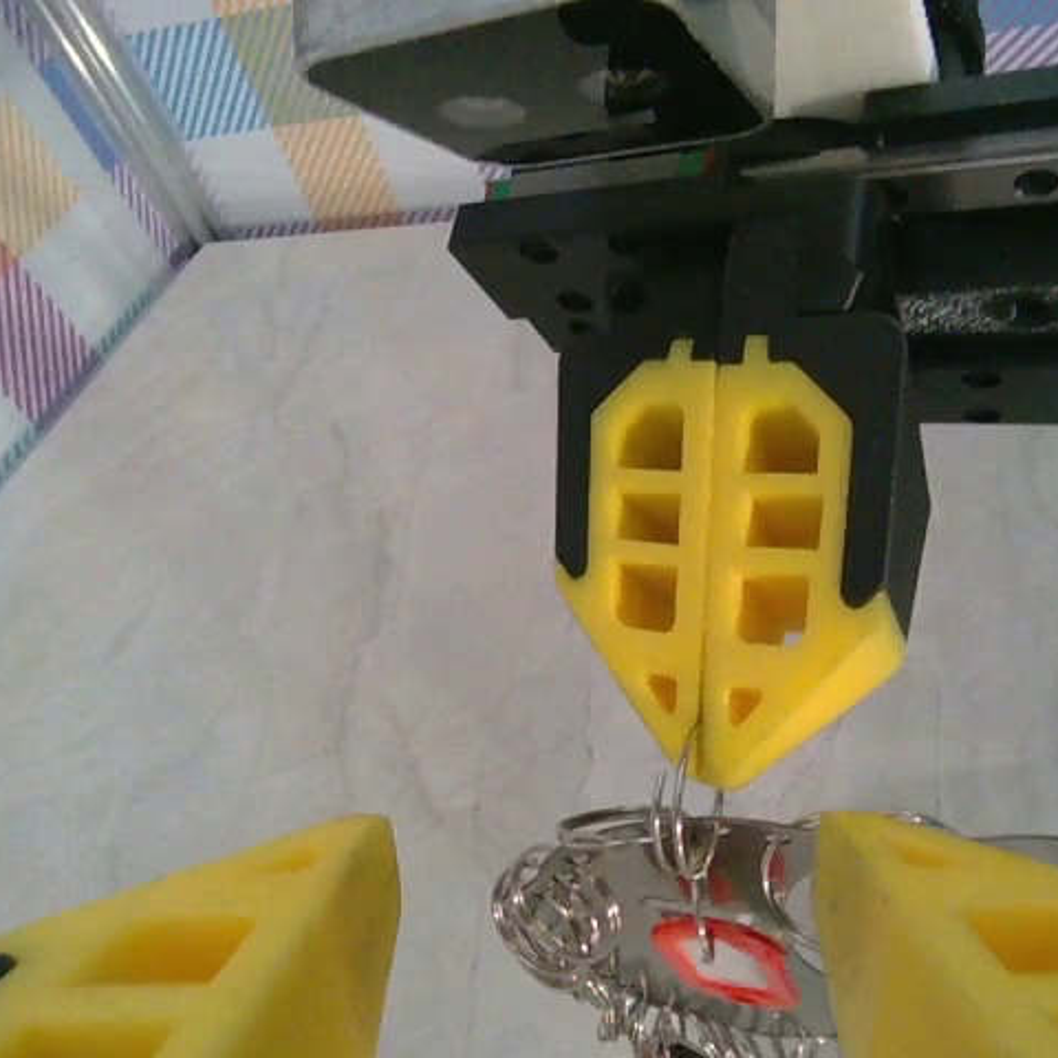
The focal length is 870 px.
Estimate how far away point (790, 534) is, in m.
0.127
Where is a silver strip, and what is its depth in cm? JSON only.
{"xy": [139, 131], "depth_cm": 73.3}
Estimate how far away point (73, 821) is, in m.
0.411
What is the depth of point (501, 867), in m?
0.351
